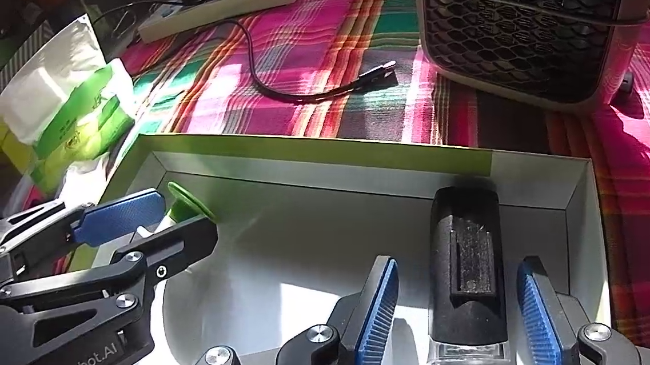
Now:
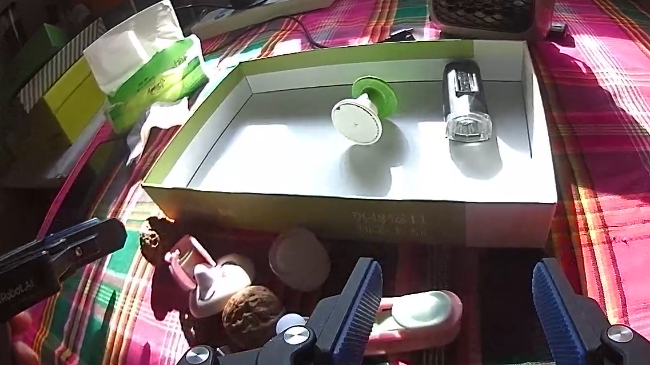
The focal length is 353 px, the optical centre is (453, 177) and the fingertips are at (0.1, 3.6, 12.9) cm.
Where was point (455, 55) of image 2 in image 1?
[458, 170]
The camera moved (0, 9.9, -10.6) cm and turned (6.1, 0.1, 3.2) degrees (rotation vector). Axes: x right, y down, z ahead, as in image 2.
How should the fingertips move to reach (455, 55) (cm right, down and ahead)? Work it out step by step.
In image 1: (458, 170)
Lens distortion: small
Without the rotation = (458, 170) rotated by (-6.1, -0.1, -3.2) degrees = (458, 207)
Disparity in y = 207 - 55 = 152 px
Pixels from centre = 207 - 177 = 30 px
Depth = (focal length * move down - pixels from centre * move ahead) / disparity = (353 * 9.9 - 30 * (-10.6)) / 152 = (3494.7 - (-318)) / 152 = 3812.7 / 152 = 25.1 cm
Right of the camera ≈ 0.1 cm
Down from the camera ≈ -9.1 cm
From the fingertips = (right, down, depth) - fingertips = (0.1, -9.1, 25.1) - (0.1, 3.6, 12.9) = (0.0, -12.7, 12.2) cm
Between the fingers? no
